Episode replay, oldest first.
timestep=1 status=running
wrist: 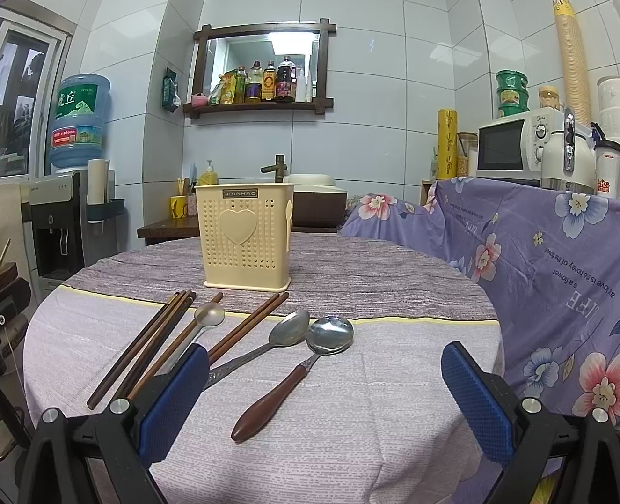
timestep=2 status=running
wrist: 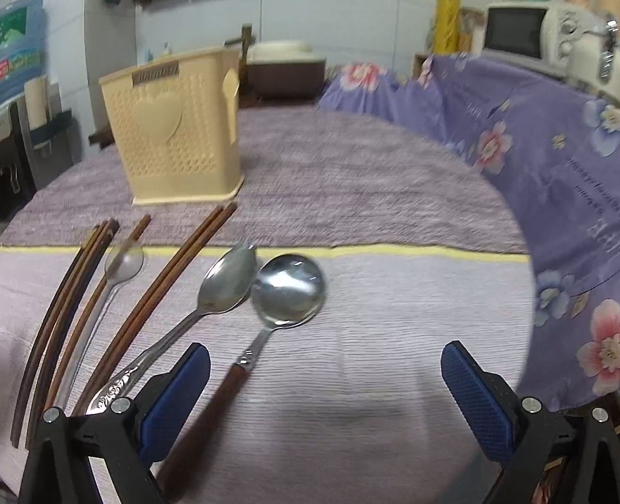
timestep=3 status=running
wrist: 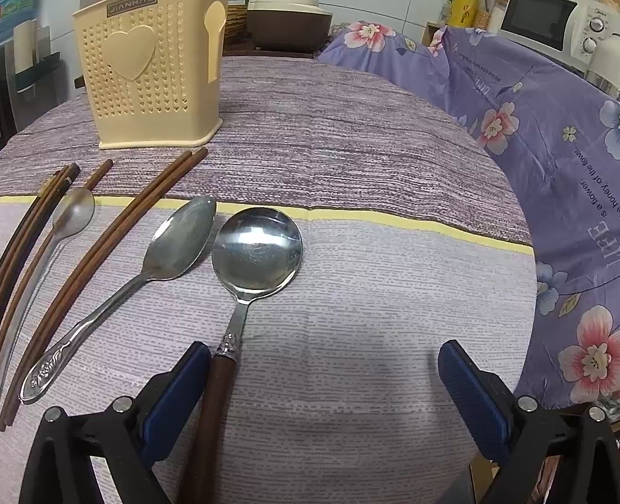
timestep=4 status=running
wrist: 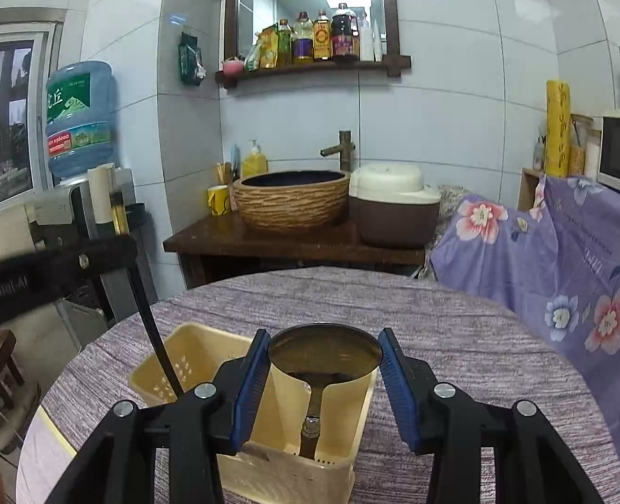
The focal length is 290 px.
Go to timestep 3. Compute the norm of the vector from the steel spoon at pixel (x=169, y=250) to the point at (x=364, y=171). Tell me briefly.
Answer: Just about 16.0 cm.
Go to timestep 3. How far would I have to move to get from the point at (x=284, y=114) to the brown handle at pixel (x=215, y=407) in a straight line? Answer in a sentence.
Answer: My estimate is 28.8 cm.
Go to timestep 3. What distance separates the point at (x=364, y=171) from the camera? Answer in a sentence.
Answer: I'd estimate 22.6 cm.
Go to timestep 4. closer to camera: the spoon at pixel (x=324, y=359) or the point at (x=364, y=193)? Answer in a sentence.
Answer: The spoon at pixel (x=324, y=359) is in front.
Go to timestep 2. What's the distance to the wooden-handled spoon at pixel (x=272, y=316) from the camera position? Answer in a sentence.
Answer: Its depth is about 17.0 cm.
